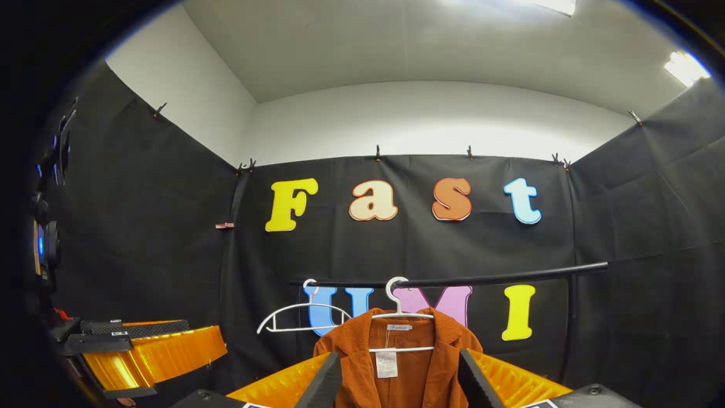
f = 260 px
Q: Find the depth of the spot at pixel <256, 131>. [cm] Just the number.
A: 211.5
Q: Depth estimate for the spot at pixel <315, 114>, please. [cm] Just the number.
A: 209.7
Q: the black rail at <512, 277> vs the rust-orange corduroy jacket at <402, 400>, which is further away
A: rust-orange corduroy jacket
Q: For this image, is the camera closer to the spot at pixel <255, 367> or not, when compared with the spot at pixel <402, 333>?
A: no
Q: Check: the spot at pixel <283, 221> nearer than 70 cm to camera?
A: no
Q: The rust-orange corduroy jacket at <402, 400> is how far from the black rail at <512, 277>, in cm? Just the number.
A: 43.6
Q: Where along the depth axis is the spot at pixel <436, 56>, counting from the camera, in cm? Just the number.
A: 184.2
